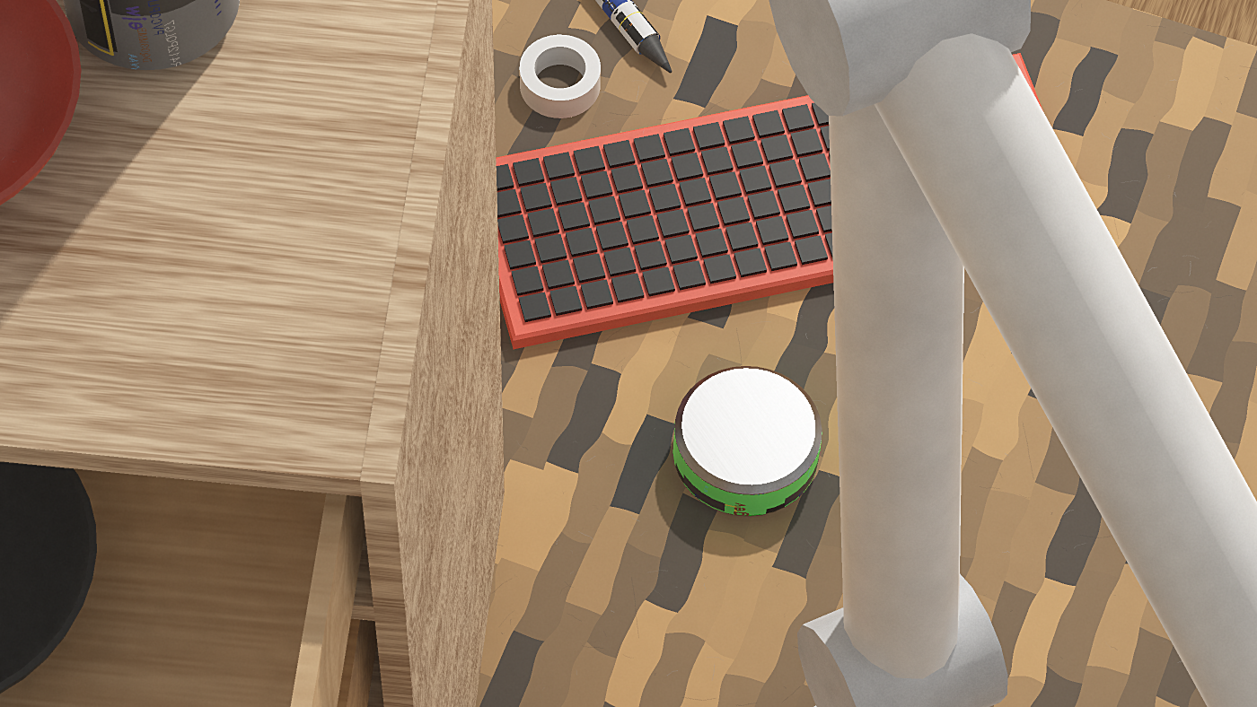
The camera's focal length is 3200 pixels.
From where the picture was taken, the can located at x=747, y=440 is about 1.84 m away.
Seen from the camera, of point x=353, y=61 and point x=595, y=71 the further one is point x=595, y=71.
Of the two, point x=393, y=100 and point x=502, y=74, the one nearest the camera is point x=393, y=100.
The estimated depth of point x=1151, y=119 from the camera is 2.00 m.
The distance of the can located at x=747, y=440 from point x=595, y=71 is about 0.29 m.
Point x=782, y=62 has a depth from the camera of 2.02 m.
The estimated depth of point x=683, y=292 from the camera is 1.91 m.
From point x=353, y=61 to point x=1151, y=119 it is 0.81 m.
